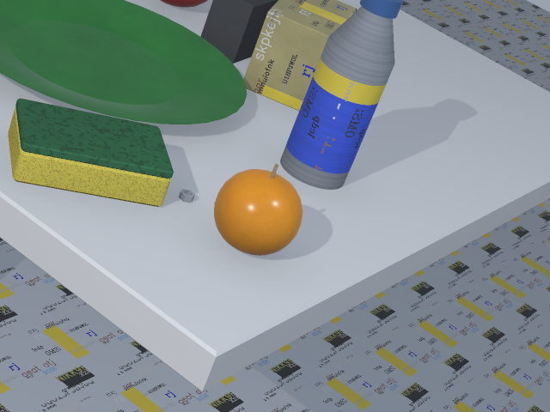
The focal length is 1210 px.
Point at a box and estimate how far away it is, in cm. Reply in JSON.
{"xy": [292, 47], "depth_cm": 105.0}
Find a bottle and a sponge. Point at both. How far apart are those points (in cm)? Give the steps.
Bottle: at (342, 96), depth ≈ 91.2 cm
Sponge: at (88, 154), depth ≈ 80.0 cm
Gap across the image ≈ 18.0 cm
Depth gap = 91.2 − 80.0 = 11.2 cm
Distance = √(gap across the image² + depth gap²) = √(18.0² + 11.2²) = 21.2 cm
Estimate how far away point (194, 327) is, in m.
0.721
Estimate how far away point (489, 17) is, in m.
4.958
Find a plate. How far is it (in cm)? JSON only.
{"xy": [117, 61], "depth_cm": 101.8}
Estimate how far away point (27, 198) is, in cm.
78.3
